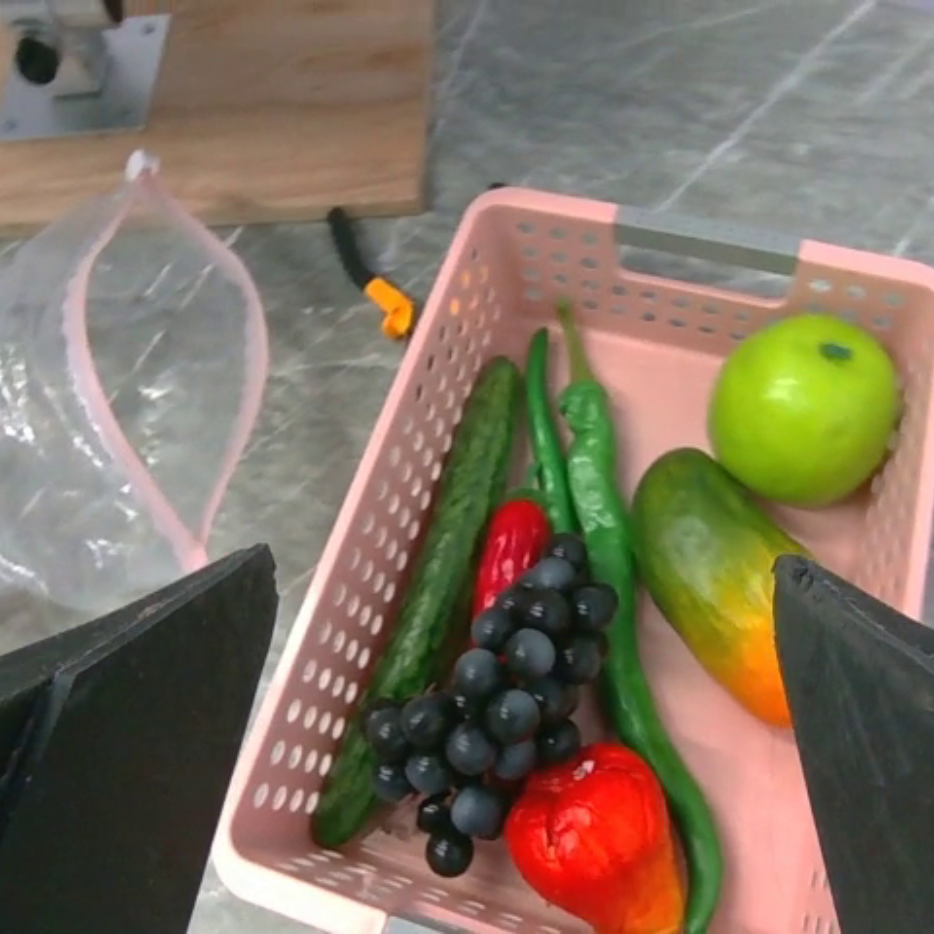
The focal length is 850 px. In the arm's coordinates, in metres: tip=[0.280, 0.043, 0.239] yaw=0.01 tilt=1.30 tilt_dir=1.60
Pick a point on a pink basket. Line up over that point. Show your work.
Pink basket: at (724, 244)
Going straight down, the gripper lands at: (572, 713)
Gap right in the image ≈ 0.067 m
Gap up in the image ≈ 0.187 m
Image right, in the arm's axes = (cos(yaw), sin(yaw)) = (cos(0.01), sin(0.01)) = (1.000, 0.010)
Image up, in the arm's axes = (-sin(yaw), cos(yaw)) = (-0.010, 1.000)
Move = gap right × image right + gap up × image up = 0.067 × (1.000, 0.010) + 0.187 × (-0.010, 1.000) = (0.065, 0.188) m
Target = tip + move = (0.280, 0.043) + (0.065, 0.188) = (0.345, 0.231) m
Distance to move = √(0.065² + 0.188²) = 0.199 m
Lined up before moving (within 0.02 m)? 0.199 ≥ 0.02, so no
